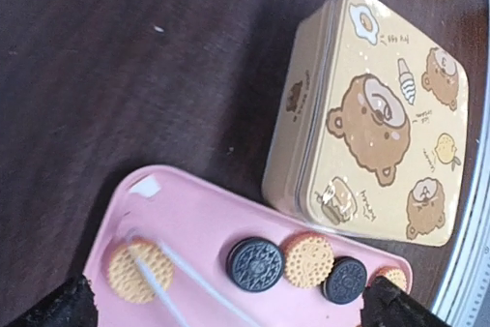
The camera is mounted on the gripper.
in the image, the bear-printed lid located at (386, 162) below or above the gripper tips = Above.
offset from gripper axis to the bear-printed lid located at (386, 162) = Right: 4.7 in, down: 1.1 in.
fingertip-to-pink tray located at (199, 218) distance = 5.9 in.
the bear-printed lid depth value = 8.9 in.
